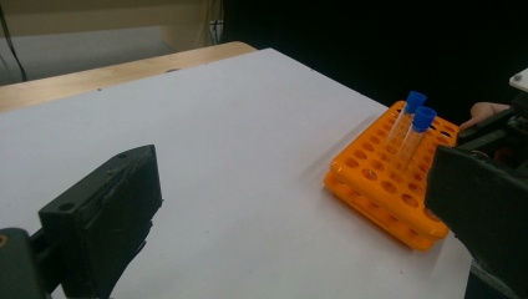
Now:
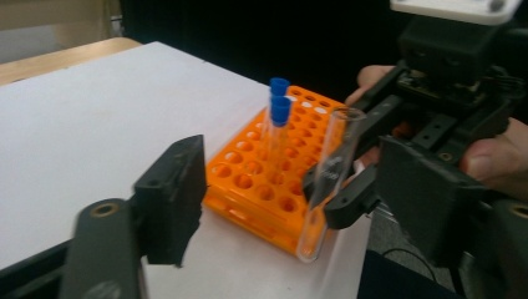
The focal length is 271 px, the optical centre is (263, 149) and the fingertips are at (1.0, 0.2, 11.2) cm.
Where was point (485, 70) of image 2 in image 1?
out of view
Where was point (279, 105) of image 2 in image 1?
[424, 113]
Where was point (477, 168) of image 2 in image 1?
out of view
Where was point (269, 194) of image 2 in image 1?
[392, 189]
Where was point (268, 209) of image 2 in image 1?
[393, 200]
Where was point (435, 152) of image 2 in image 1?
out of view
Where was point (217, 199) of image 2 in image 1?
[344, 185]
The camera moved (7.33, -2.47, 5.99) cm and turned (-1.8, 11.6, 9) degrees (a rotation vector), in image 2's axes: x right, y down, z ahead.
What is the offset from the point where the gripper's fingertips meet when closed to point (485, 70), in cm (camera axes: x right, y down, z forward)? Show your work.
In image 1: out of view, so can't triangulate
Depth by eye ≈ 14.1 cm
Right of the camera = (x − centre x) × depth ÷ focal length = (485 − 263) × 14.1 ÷ 271 = 11.6 cm
Down from the camera = (y − centre y) × depth ÷ focal length = (70 − 149) × 14.1 ÷ 271 = -4.1 cm
From the fingertips = (right, down, depth) − fingertips = (11.6, -4.1, 14.1) − (1.0, 0.2, 11.2) = (10.6, -4.3, 2.9) cm
Between the fingers? no
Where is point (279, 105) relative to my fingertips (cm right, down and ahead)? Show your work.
In image 1: (424, 113)
Lens distortion: small
With the camera's turn undone = (424, 113) rotated by (1.8, -11.6, -9) degrees = (350, 89)
Shift in x = 350 − 279 = 71 px
Pixels from centre = 350 − 263 = 87 px
Depth = (focal length × move right − pixels from centre × move ahead) ÷ shift = (271 × 7.33 − 87 × 5.99) ÷ 71 = (1986.43 − 521.13) ÷ 71 = 1465.3 ÷ 71 = 20.6 cm
Right of the camera = (x − centre x) × depth ÷ focal length = (279 − 263) × 20.6 ÷ 271 = 1.2 cm
Down from the camera = (y − centre y) × depth ÷ focal length = (105 − 149) × 20.6 ÷ 271 = -3.3 cm
From the fingertips = (right, down, depth) − fingertips = (1.2, -3.3, 20.6) − (1.0, 0.2, 11.2) = (0.2, -3.5, 9.4) cm
Between the fingers? no
